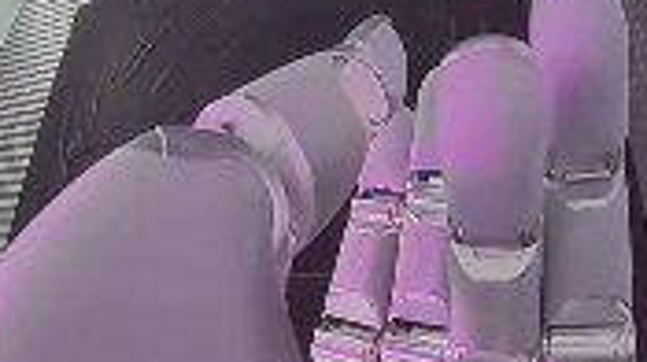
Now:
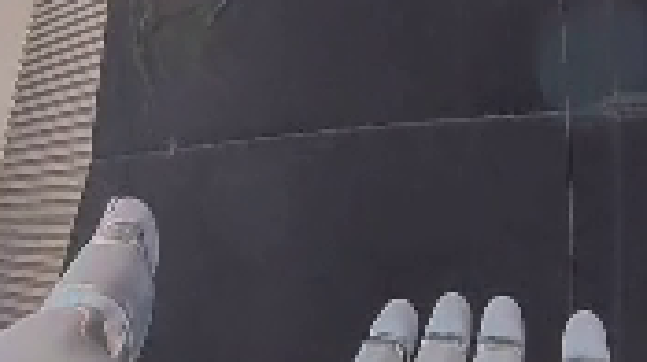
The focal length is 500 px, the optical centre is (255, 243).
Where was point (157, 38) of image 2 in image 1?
[78, 169]
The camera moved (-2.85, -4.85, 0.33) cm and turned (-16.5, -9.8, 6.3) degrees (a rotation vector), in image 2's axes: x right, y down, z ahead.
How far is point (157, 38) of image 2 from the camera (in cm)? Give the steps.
Match in image 1: (78, 169)
Lens distortion: too large to triangulate
Estimated depth ~ 104.5 cm
